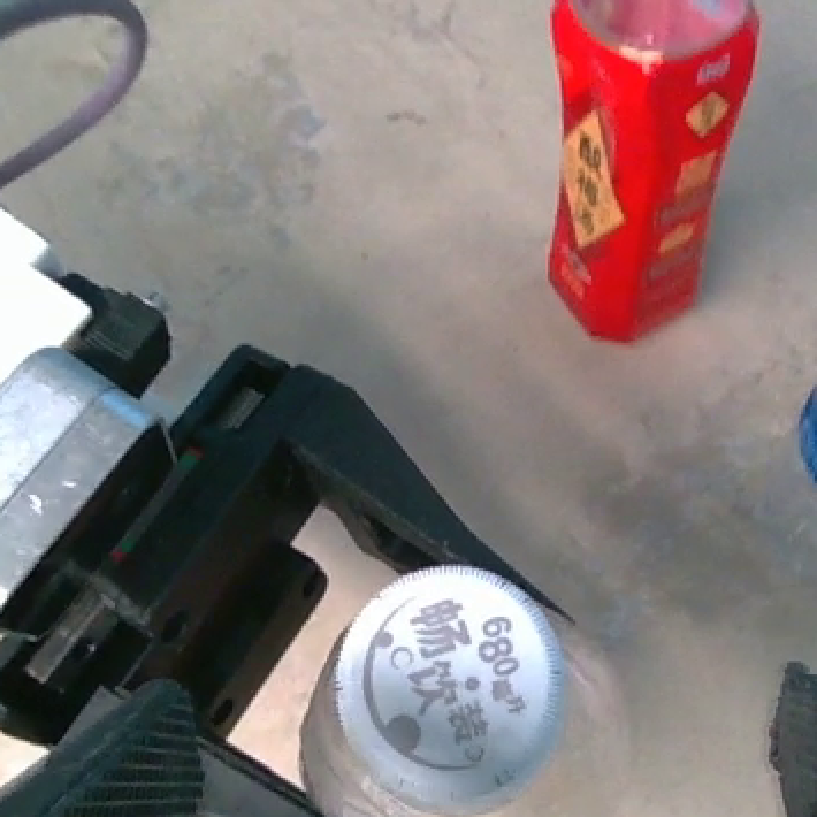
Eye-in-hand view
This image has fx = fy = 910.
Set the gripper width for the white cap near (x=449, y=670): how wide is it? (in cm) A rough figure will do.
3 cm
Figure out whether the white cap near (x=449, y=670) or the red label is nearer the camera.
The white cap
Measure the white cap near (x=449, y=670) to the red label near (x=647, y=123), straight line. (in cm) A rough figure will do.
23 cm
I want to know how far the red bottle is from the camera. (in cm) A rough figure will do.
28 cm
